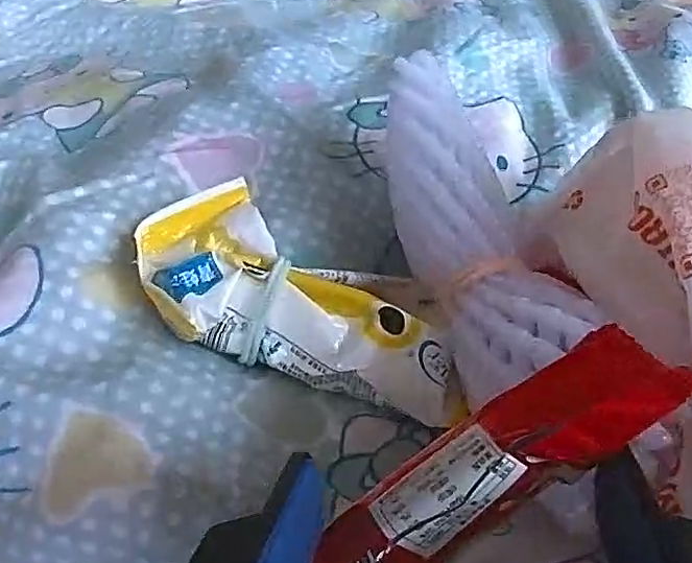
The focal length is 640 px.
Judging by depth only, is the surface at (44, 187) nearer to the viewer than the surface at (215, 299)?
no
Does the surface at (126, 62) appear closer to the camera than the surface at (575, 36) in this picture?
yes
In terms of distance to the camera, which is greater: the surface at (665, 156) or the surface at (3, 299)?
I'd go with the surface at (3, 299).
